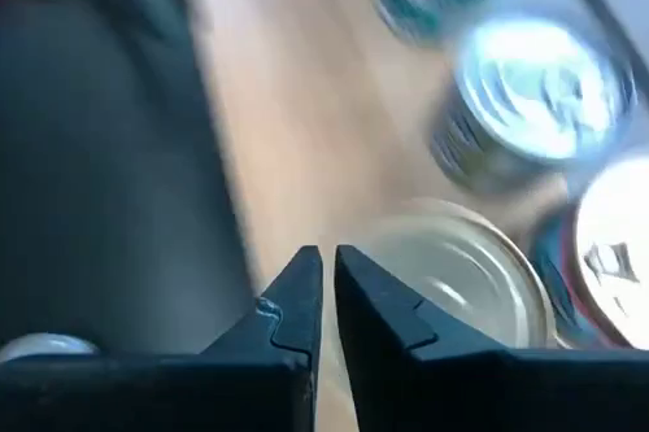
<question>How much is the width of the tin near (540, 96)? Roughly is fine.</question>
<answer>That'd be about 3 in.</answer>
